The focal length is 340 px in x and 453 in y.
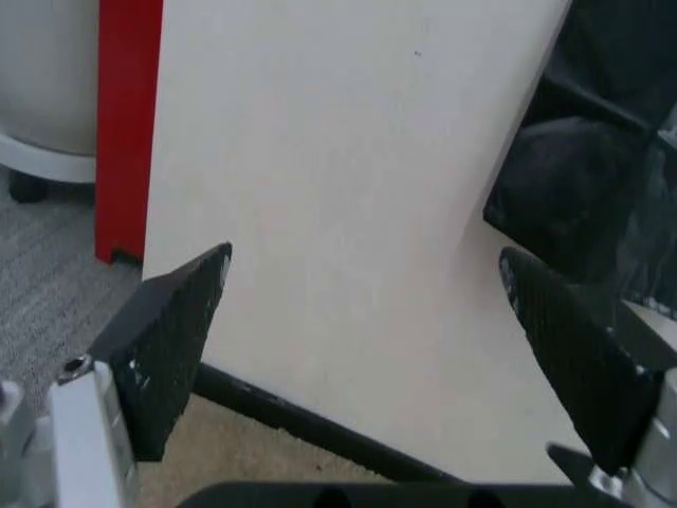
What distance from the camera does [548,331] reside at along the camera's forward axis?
97mm

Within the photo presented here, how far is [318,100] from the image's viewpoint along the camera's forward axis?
394mm

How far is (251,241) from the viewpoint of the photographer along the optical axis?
473 mm

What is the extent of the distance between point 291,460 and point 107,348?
21.67 inches

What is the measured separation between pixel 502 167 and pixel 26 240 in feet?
2.744

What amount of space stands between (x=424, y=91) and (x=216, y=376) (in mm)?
455

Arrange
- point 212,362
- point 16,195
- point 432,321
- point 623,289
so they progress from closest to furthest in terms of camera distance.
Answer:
point 623,289, point 432,321, point 212,362, point 16,195

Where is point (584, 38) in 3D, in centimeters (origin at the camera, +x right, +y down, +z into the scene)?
(23.6, -15.8, 32.4)

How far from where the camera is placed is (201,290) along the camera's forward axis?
0.105 metres

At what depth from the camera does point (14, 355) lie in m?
0.510

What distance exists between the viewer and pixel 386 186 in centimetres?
42.5

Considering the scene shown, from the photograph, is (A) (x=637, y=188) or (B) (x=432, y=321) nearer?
(A) (x=637, y=188)

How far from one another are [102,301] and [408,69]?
62.5 centimetres

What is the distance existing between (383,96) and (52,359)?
0.582 meters

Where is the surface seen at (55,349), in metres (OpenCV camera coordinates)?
(-0.456, 0.110, 0.541)

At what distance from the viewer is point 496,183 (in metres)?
0.382

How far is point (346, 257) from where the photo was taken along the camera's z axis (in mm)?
467

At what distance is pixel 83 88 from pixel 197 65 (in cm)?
41.3

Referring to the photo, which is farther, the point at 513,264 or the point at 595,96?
the point at 595,96

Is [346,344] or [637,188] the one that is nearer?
[637,188]

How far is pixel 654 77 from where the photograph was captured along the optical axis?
303 mm

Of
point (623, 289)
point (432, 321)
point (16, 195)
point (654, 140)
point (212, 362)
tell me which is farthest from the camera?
point (16, 195)

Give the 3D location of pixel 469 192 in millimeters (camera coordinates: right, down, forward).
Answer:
(160, -60, 416)
